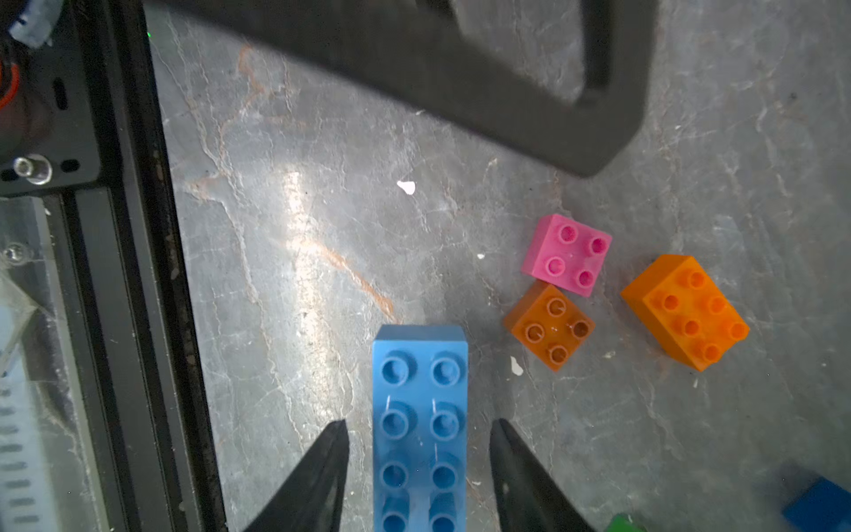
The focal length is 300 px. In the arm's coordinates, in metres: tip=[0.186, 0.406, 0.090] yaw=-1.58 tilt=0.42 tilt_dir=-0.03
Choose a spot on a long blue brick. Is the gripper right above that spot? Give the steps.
Long blue brick: at (419, 397)
Going straight down, the gripper lands at: (419, 435)
Error right in the picture ≈ 0.000 m
Error up in the picture ≈ 0.013 m
Picture right, in the arm's axes = (cos(yaw), sin(yaw)) = (cos(-1.58), sin(-1.58)) = (-0.009, -1.000)
Picture up, in the arm's axes = (-sin(yaw), cos(yaw)) = (1.000, -0.009)
Move = error right × picture right + error up × picture up = 0.000 × (-0.009, -1.000) + 0.013 × (1.000, -0.009) = (0.013, 0.000) m
Goal = tip + move = (0.186, 0.406) + (0.013, 0.000) = (0.199, 0.406) m
Length of the move = √(0.013² + 0.000²) = 0.013 m
Lined up (within 0.02 m)? 0.013 < 0.02, so yes
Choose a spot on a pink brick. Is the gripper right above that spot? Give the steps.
Pink brick: at (567, 255)
Going straight down, the gripper lands at: (419, 435)
Error right in the picture ≈ 0.076 m
Error up in the picture ≈ 0.054 m
Picture right, in the arm's axes = (cos(yaw), sin(yaw)) = (cos(-1.58), sin(-1.58)) = (-0.009, -1.000)
Picture up, in the arm's axes = (-sin(yaw), cos(yaw)) = (1.000, -0.009)
Move = error right × picture right + error up × picture up = 0.076 × (-0.009, -1.000) + 0.054 × (1.000, -0.009) = (0.053, -0.076) m
Goal = tip + move = (0.186, 0.406) + (0.053, -0.076) = (0.239, 0.330) m
Length of the move = √(0.053² + (-0.076)²) = 0.093 m
Lined up (within 0.02 m)? 0.093 ≥ 0.02, so no
